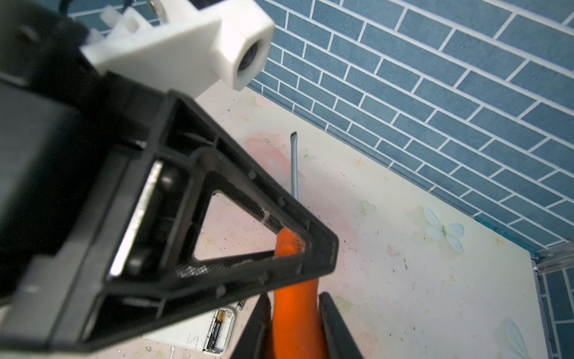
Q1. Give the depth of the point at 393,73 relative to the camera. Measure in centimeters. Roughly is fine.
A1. 45 cm or so.

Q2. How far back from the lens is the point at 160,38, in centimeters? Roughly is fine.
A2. Roughly 7 cm from the viewpoint.

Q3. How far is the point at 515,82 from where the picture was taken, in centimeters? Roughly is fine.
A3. I'd say 36 cm.

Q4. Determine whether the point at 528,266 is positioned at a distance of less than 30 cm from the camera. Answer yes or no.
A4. No

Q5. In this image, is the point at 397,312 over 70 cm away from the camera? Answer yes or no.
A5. No

